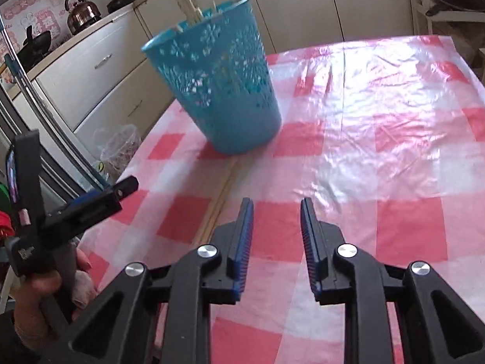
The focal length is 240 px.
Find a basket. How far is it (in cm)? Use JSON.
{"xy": [219, 81], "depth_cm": 21.4}
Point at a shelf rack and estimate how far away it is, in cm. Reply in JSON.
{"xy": [463, 17], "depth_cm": 61.9}
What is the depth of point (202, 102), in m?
0.228
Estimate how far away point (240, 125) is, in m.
0.257
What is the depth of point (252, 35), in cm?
21.7
